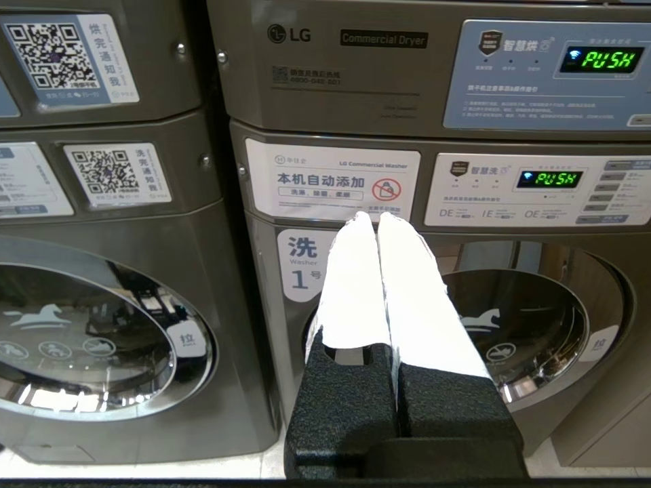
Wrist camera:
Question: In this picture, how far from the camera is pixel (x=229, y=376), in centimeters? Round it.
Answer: The camera is 87 centimeters from pixel (x=229, y=376).

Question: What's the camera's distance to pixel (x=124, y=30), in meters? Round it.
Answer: Roughly 0.41 meters from the viewpoint.

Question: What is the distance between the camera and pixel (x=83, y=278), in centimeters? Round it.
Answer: Roughly 65 centimeters from the viewpoint.

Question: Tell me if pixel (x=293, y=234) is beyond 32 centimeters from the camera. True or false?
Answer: True.

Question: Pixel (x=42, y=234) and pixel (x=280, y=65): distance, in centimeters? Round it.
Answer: Somewhere around 39 centimeters.

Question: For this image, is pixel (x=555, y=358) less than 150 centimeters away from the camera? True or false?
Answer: True.

